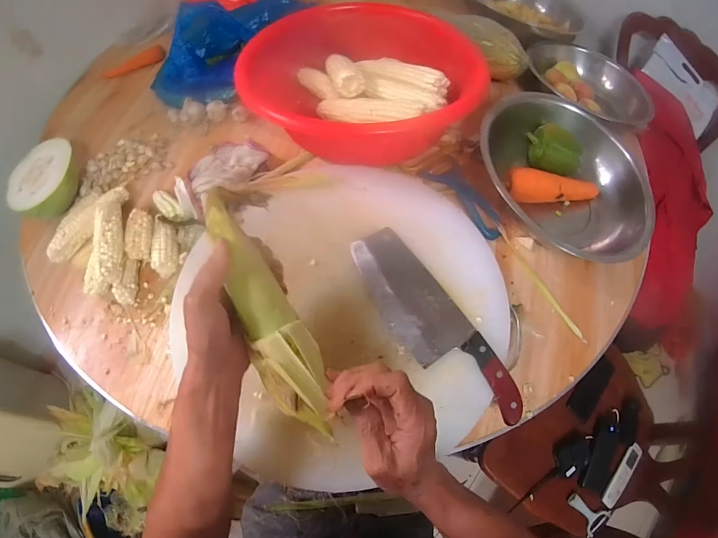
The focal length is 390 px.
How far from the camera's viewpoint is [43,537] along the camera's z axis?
0.60 meters

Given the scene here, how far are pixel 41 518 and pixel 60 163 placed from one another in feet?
3.10

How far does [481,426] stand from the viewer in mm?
432

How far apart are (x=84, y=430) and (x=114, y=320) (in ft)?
1.75

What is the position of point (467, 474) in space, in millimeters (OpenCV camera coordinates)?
(355, 597, 1033)

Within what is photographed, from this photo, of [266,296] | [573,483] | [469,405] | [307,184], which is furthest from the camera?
[573,483]

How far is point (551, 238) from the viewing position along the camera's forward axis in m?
0.54

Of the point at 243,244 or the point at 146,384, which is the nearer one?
the point at 243,244

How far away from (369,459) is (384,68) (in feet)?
1.86

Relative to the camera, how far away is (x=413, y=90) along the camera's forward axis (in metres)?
0.54

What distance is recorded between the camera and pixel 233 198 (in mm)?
369

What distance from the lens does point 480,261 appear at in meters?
0.49

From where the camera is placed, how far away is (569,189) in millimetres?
551

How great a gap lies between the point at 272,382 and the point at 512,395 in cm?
26.2

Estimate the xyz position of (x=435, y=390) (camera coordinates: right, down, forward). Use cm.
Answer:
(8.9, 13.2, 42.0)

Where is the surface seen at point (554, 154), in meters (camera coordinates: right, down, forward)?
(0.323, -0.181, 0.557)

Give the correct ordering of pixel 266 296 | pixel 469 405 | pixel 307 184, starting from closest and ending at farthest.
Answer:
1. pixel 266 296
2. pixel 469 405
3. pixel 307 184

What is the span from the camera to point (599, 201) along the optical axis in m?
0.57

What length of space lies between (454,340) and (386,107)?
32.6 centimetres

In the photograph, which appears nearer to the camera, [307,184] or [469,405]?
[469,405]

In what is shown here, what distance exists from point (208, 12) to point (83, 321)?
0.64m

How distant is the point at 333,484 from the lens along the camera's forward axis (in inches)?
14.66

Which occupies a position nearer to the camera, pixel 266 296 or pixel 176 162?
pixel 266 296
